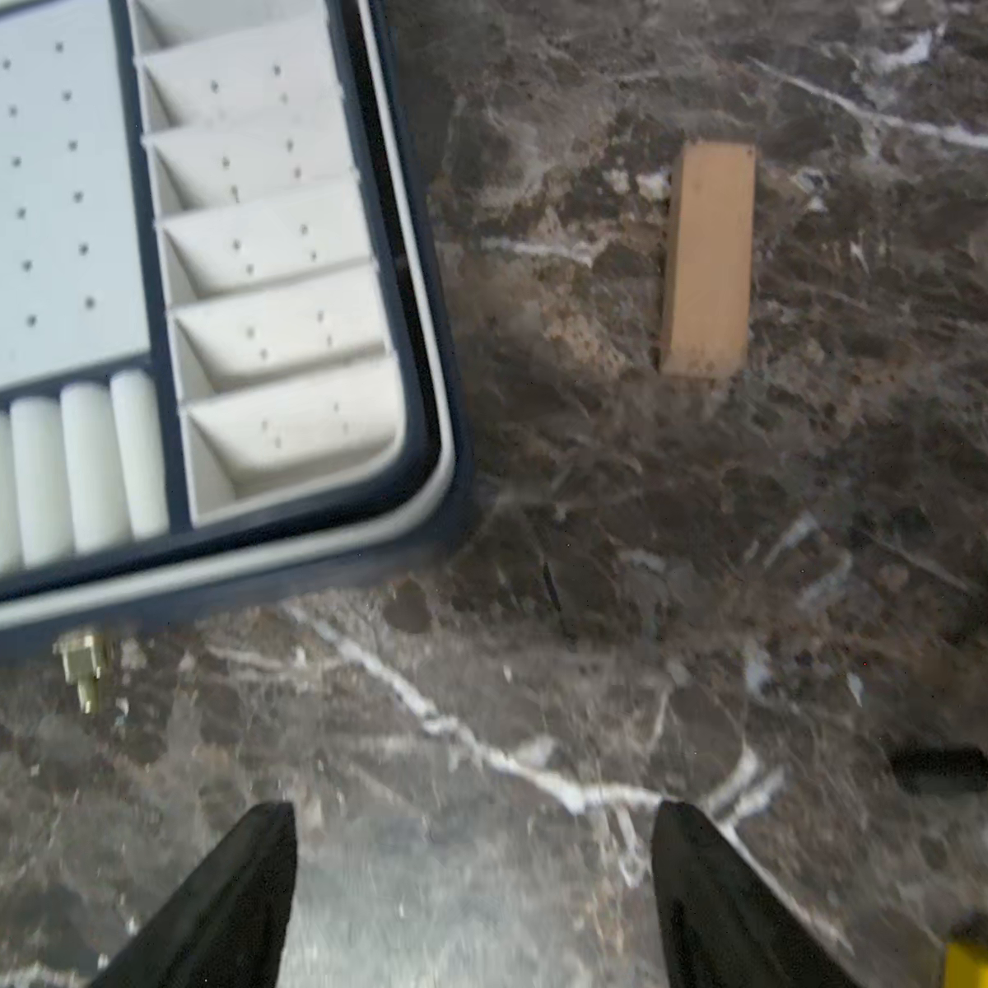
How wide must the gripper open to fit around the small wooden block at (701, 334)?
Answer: 0.027 m
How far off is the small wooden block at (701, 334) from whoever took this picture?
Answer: 0.181 m
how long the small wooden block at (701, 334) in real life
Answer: 0.076 m
